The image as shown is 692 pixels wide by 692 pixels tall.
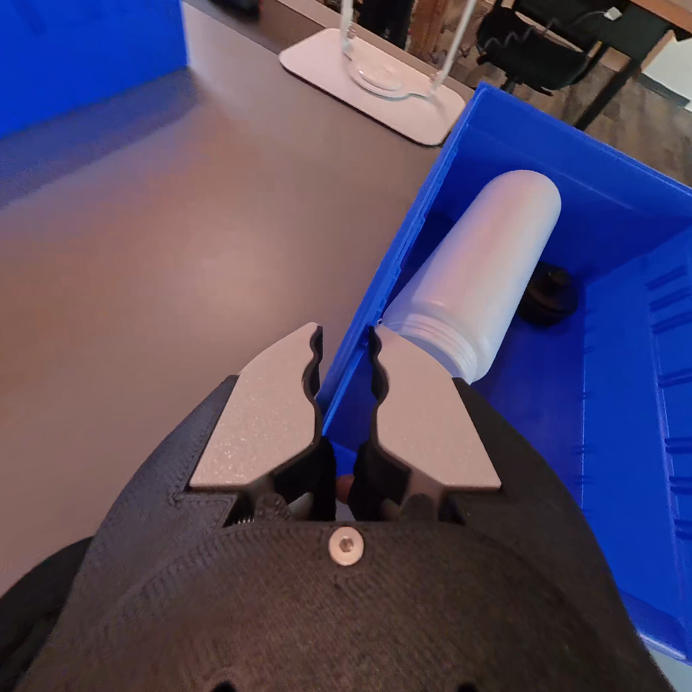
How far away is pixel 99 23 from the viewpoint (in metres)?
0.234

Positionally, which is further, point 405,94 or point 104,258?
point 405,94

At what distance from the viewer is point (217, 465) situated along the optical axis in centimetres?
6.7

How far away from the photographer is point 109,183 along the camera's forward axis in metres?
0.230

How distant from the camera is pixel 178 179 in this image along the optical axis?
0.247 meters

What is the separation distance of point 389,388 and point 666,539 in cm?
19.7

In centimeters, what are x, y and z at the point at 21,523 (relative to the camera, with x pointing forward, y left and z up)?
(13.8, 15.4, -8.4)

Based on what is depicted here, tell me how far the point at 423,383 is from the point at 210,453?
0.207 ft

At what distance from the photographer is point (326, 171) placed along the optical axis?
0.294 m

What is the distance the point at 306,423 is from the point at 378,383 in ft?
0.104

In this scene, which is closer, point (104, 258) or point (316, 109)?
point (104, 258)

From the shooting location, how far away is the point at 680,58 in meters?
2.726

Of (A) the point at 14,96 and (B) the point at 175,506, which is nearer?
(B) the point at 175,506

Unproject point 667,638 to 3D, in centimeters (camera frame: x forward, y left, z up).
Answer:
(13.1, -14.5, -13.2)

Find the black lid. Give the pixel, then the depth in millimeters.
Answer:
(550,296), 260 millimeters

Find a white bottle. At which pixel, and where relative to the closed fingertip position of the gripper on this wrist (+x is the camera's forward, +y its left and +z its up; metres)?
(487,269), offset (0.036, -0.090, 0.039)

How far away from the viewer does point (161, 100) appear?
0.927ft

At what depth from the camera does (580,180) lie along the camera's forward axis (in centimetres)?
24.0

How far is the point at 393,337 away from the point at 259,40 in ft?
1.577
